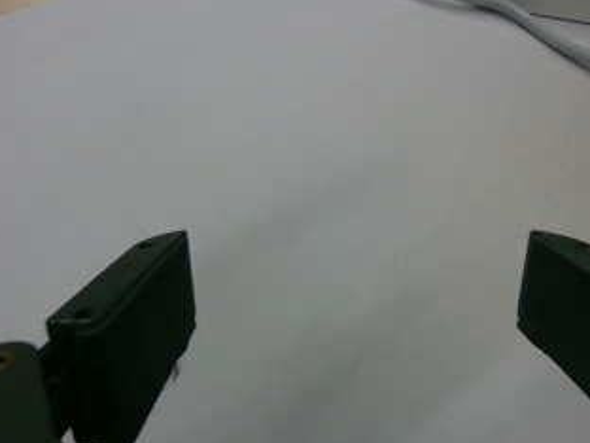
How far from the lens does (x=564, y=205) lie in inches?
6.97

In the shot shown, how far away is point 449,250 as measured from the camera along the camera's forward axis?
0.173 m

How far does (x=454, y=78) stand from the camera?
0.234 metres

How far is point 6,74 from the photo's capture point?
0.961 feet

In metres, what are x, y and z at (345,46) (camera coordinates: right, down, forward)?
(0.033, -0.114, 0.264)

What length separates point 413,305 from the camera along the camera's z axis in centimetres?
16.2

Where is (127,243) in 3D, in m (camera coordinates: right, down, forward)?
(-0.079, 0.010, 0.199)

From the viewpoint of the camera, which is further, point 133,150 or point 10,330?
point 133,150

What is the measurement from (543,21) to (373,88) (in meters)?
0.128

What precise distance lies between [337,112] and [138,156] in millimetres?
113

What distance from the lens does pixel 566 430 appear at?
130mm

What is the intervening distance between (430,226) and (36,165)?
0.215 meters

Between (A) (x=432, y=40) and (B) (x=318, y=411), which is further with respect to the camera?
(A) (x=432, y=40)

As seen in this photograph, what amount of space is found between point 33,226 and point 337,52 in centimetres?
20.0

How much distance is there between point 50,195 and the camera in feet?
0.734

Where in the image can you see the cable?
(587, 57)

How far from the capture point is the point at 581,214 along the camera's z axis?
174 millimetres

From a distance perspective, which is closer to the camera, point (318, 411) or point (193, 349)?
point (318, 411)
